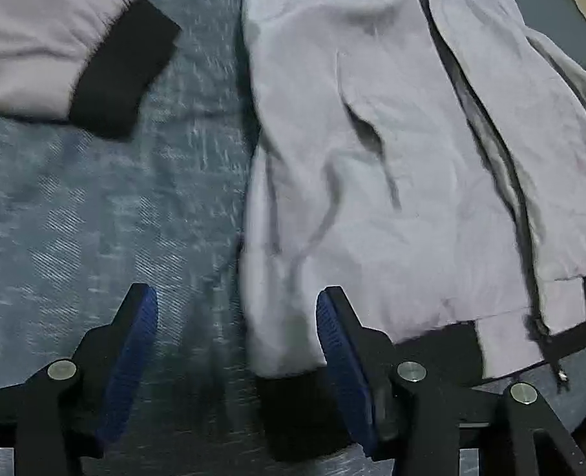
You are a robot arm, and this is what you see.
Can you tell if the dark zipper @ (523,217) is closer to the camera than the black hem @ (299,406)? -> No.
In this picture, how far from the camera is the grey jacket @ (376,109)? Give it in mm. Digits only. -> 254
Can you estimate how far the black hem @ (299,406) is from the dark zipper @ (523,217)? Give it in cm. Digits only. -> 23.4
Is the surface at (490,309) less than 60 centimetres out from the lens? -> Yes.
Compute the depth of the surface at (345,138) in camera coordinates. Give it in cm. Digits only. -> 23.6
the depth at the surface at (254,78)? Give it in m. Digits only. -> 0.213
